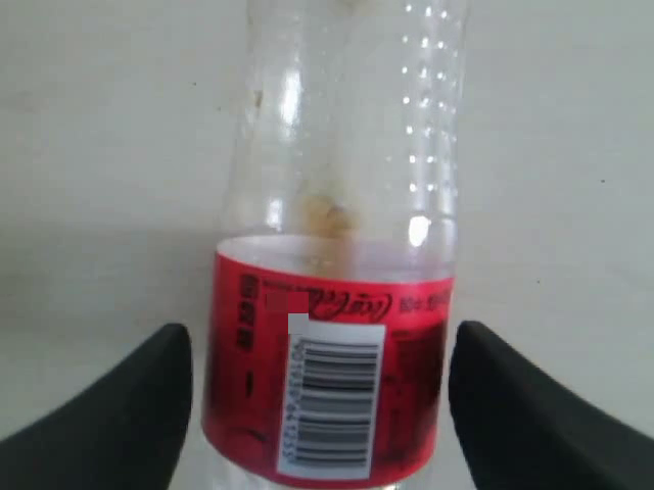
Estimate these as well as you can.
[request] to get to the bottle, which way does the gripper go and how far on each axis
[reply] right by 0 inches, up by 1 inch, back by 0 inches
